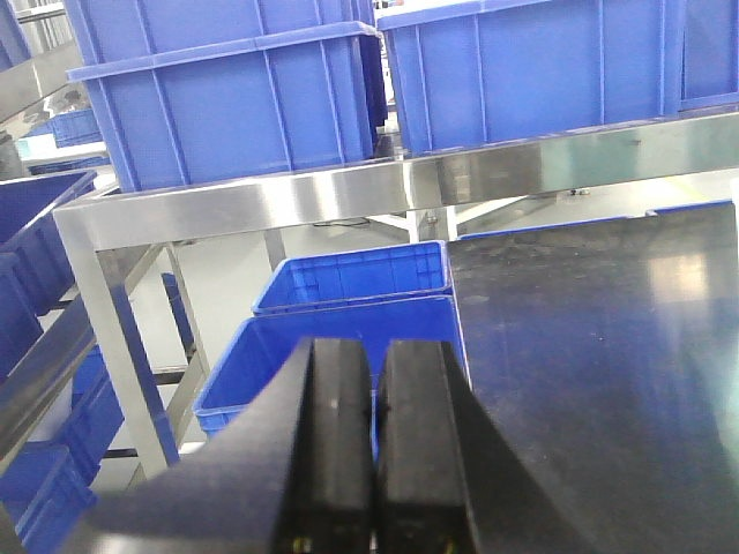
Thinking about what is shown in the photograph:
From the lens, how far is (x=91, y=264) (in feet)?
2.280

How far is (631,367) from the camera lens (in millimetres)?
383

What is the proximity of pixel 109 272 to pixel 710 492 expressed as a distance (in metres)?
0.648

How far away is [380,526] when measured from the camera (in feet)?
0.256

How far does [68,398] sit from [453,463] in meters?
1.404

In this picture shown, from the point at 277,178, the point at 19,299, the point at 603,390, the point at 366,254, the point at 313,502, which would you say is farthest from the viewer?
the point at 366,254

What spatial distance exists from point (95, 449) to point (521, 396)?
1121mm

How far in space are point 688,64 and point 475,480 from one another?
80.6 centimetres

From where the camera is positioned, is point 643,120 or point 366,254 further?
point 366,254

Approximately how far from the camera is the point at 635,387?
36.3cm

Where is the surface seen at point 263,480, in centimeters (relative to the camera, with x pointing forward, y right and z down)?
(6.9, -1.1, 2.7)

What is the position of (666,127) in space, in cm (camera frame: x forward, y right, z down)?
(59.5, 32.0, -12.9)

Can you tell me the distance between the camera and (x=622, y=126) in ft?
2.015

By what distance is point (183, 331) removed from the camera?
1.465 meters

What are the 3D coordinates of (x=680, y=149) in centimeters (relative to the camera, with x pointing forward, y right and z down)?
(60.1, 33.8, -10.8)

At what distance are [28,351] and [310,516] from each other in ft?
3.346

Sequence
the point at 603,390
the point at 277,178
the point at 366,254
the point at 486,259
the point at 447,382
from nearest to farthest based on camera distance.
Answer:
the point at 447,382 < the point at 603,390 < the point at 486,259 < the point at 277,178 < the point at 366,254

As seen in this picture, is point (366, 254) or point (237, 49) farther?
point (366, 254)

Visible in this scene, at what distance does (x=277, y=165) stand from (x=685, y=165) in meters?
0.450

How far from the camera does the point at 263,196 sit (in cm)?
65.4

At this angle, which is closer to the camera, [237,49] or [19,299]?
[237,49]

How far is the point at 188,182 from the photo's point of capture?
0.702 m

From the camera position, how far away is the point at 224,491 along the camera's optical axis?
0.216 ft
